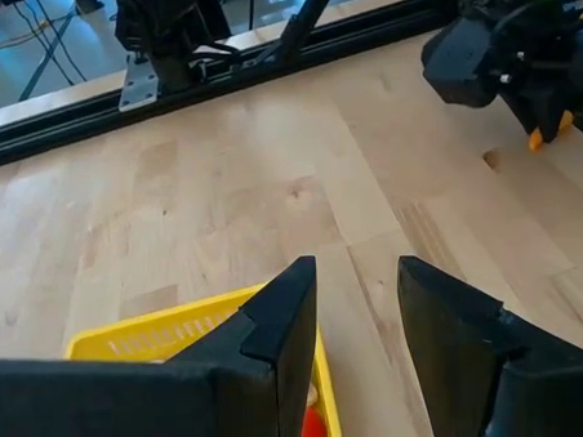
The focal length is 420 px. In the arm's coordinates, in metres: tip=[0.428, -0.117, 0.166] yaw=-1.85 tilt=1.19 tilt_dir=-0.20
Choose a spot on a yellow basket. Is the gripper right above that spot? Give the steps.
Yellow basket: pixel (146, 338)
Spot straight below the gripper: below the picture
Error right in the picture ≈ -0.145 m
Error up in the picture ≈ 0.069 m
Picture right, in the arm's axes = (cos(yaw), sin(yaw)) = (cos(-1.85), sin(-1.85)) = (-0.276, -0.961)
Picture up, in the arm's axes = (-sin(yaw), cos(yaw)) = (0.961, -0.276)
Move = error right × picture right + error up × picture up = -0.145 × (-0.276, -0.961) + 0.069 × (0.961, -0.276) = (0.106, 0.120) m
Goal = tip + move = (0.428, -0.117) + (0.106, 0.120) = (0.534, 0.003) m
Distance to move = √(0.106² + 0.120²) = 0.160 m
Lined up (within 0.02 m)? 0.160 ≥ 0.02, so no
